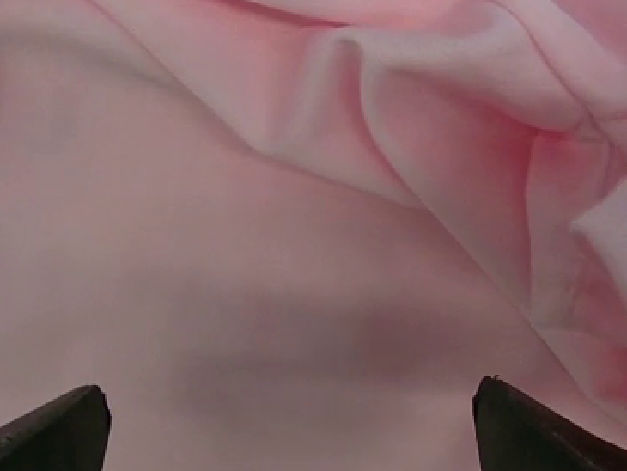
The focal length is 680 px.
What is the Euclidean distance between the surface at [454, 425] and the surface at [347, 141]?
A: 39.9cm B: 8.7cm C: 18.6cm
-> B
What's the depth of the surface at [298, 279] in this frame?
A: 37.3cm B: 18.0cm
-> B
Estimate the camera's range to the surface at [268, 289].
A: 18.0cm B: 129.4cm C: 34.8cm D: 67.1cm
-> A
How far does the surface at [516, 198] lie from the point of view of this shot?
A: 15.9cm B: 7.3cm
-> A
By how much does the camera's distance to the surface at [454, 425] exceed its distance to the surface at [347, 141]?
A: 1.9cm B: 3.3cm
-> B
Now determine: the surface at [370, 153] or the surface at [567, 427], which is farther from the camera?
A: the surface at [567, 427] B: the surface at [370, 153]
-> B
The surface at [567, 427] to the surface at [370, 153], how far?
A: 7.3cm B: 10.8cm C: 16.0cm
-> A
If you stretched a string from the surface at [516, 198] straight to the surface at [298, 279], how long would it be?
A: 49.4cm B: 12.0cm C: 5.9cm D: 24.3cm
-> C
